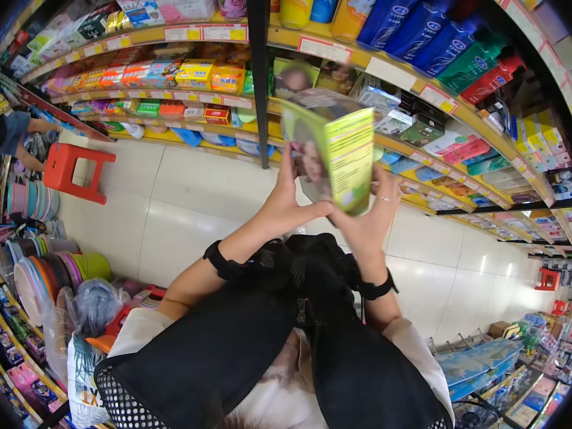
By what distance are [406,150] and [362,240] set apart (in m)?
0.48

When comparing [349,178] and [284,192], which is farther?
[284,192]

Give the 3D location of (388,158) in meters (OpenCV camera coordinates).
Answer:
(0.391, -0.213, 0.752)

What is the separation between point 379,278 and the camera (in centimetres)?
28.2

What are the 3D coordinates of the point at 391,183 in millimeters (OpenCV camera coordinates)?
(133, -39, 251)

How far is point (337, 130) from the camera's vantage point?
0.19 meters

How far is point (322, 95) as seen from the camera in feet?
0.75

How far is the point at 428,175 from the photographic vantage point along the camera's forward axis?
75.3 centimetres

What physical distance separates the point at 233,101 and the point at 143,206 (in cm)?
105.0

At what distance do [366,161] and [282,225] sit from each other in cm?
12.7

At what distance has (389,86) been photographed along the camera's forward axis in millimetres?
388

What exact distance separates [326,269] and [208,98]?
550mm

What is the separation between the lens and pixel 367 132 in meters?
0.21

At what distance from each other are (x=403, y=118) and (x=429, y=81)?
0.17m

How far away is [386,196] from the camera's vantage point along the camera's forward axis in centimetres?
25.1

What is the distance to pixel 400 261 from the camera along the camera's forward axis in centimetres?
134.2

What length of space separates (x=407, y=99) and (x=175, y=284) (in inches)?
26.19

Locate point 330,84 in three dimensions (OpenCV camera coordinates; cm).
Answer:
(11.9, -34.2, 50.0)

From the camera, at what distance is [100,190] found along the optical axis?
1129mm
